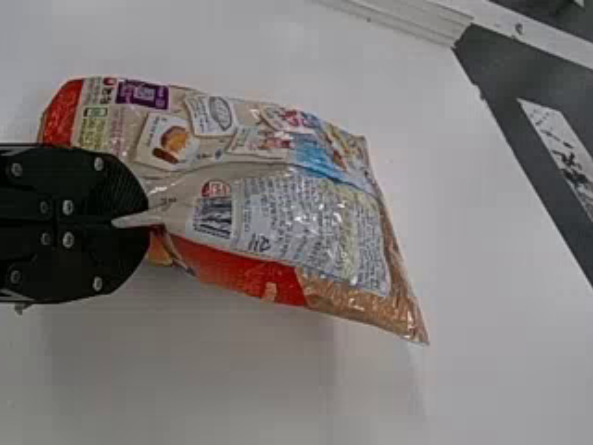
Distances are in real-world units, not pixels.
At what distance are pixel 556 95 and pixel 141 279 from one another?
3.369m

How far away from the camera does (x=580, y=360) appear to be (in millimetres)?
337

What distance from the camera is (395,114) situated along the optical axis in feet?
1.419

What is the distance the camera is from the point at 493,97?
2.430m

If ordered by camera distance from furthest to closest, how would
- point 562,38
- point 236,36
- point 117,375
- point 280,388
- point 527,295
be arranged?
point 562,38
point 236,36
point 527,295
point 280,388
point 117,375

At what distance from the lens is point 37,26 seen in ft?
0.981

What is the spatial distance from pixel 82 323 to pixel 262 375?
3.92 inches

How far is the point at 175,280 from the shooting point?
23.2 centimetres

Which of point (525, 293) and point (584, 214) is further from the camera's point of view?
point (584, 214)

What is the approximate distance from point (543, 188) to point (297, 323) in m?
2.200

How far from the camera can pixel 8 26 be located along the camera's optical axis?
287mm

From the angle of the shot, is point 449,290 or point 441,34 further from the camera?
point 441,34

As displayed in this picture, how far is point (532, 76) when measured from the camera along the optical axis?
288.5cm

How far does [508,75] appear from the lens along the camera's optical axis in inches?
106.97

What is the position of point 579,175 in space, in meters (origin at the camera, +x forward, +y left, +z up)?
(2.306, -1.560, 0.262)

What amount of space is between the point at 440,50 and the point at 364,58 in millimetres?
162

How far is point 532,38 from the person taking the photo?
3.401 m

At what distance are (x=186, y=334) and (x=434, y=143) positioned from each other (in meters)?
0.330

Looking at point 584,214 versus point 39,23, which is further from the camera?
point 584,214

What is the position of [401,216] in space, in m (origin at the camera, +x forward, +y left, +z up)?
(0.347, -0.088, 0.005)

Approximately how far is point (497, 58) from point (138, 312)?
3.210 meters

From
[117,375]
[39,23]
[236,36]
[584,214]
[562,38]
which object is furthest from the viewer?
[562,38]

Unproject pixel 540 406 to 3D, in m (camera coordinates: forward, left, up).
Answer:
(0.293, -0.172, -0.131)
